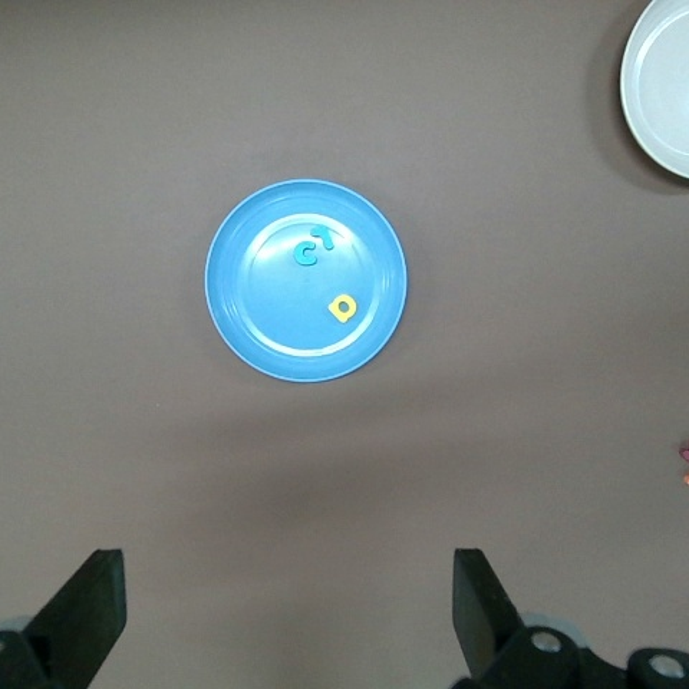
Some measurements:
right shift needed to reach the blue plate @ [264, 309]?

No.

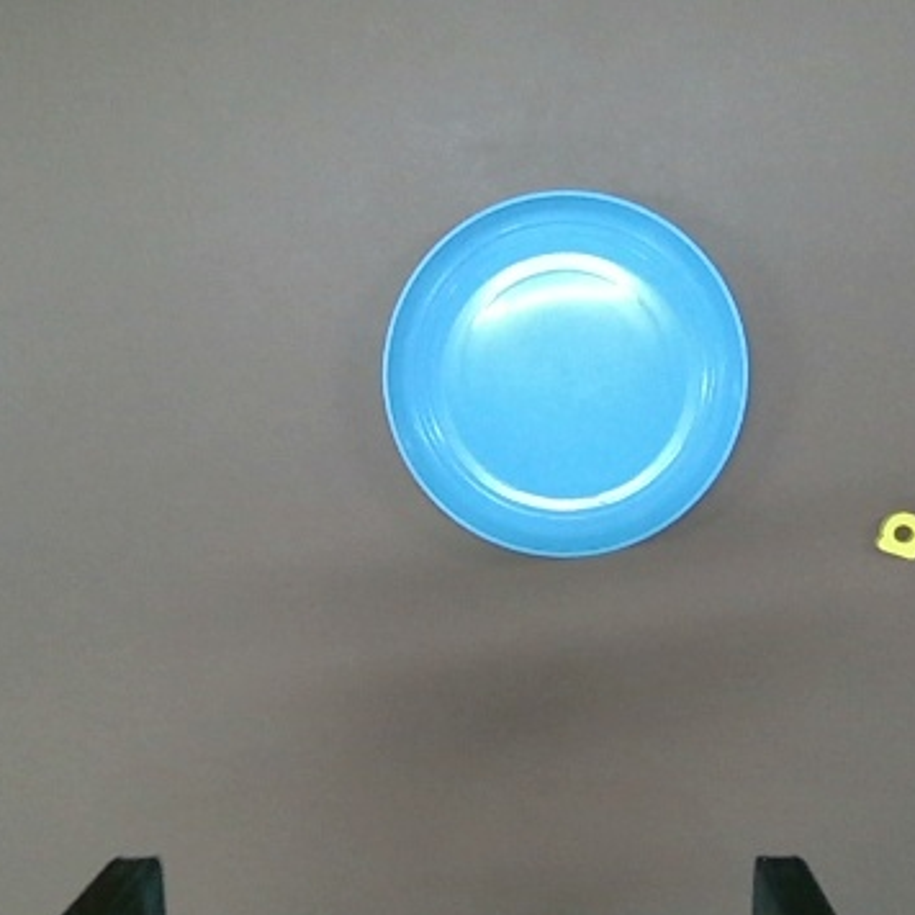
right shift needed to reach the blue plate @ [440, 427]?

No.

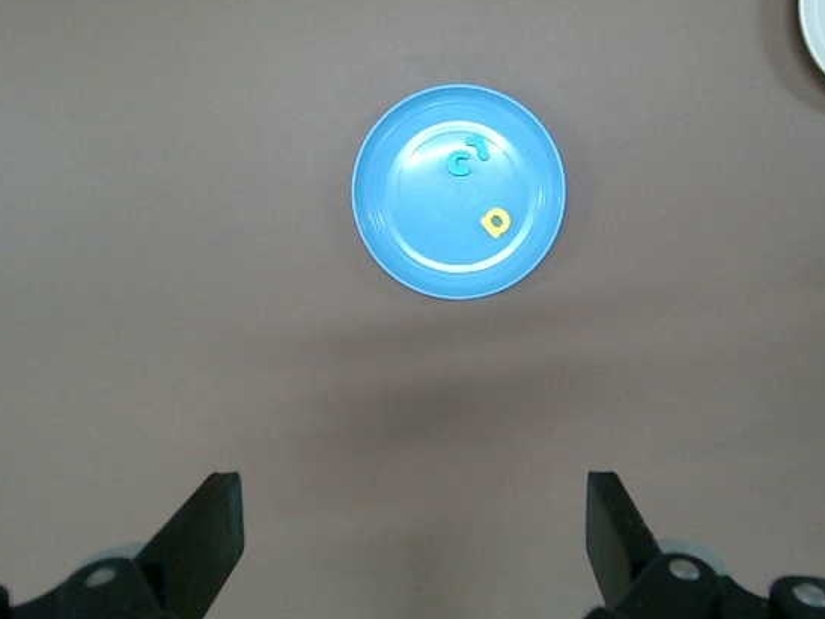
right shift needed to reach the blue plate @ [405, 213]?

No.

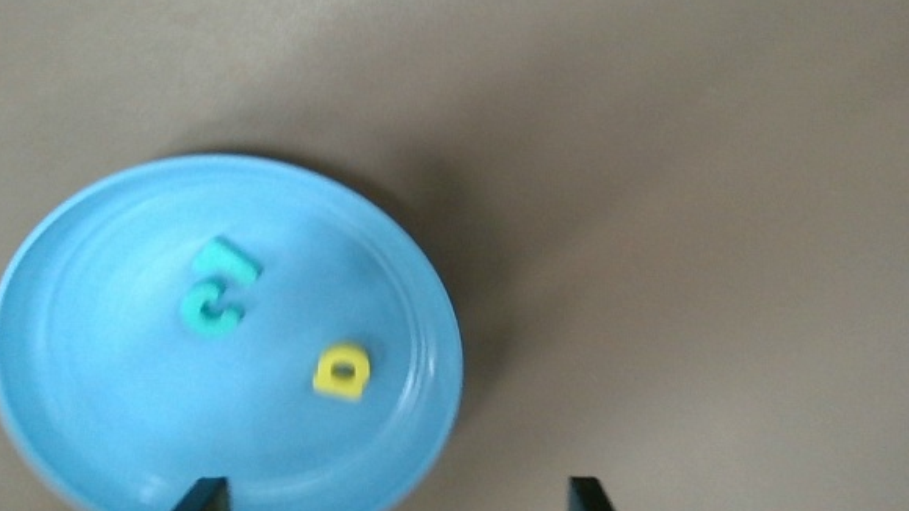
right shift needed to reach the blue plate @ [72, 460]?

No.

